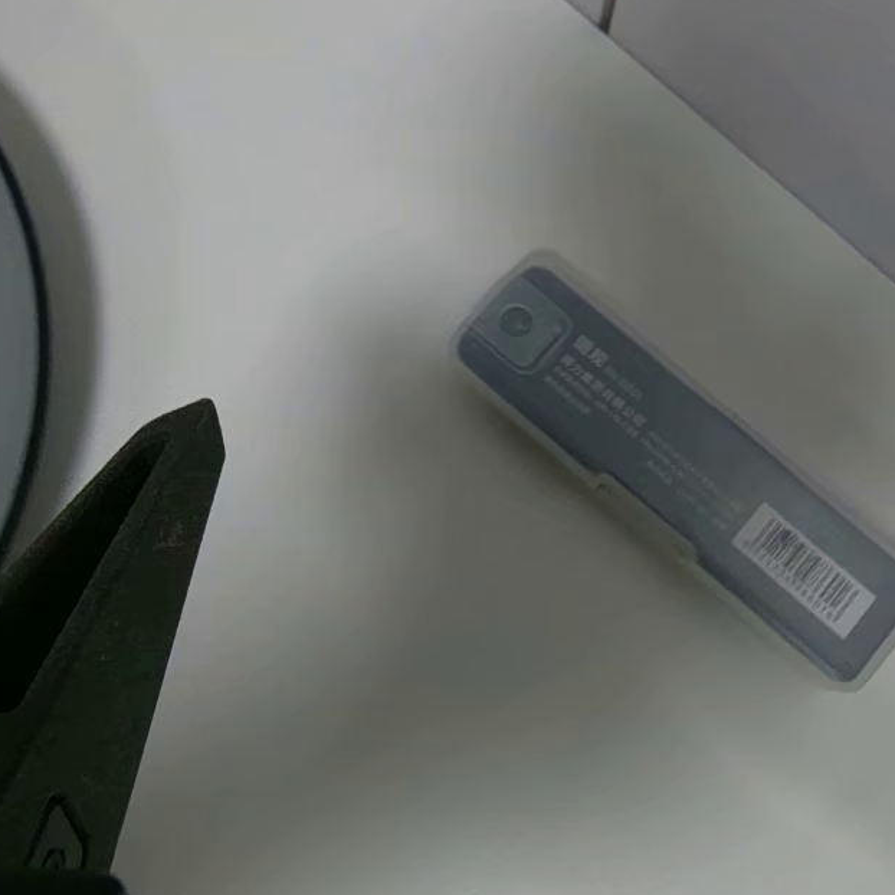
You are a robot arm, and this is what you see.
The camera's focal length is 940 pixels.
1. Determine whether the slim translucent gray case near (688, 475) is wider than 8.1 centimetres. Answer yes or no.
no
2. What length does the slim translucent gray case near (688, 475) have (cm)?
Around 12.3 centimetres long.
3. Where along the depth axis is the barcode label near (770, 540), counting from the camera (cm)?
21.3 centimetres from the camera.
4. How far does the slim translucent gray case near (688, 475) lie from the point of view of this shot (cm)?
Approximately 21.6 centimetres.
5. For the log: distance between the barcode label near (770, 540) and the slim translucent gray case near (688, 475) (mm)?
Around 24 millimetres, point to point.
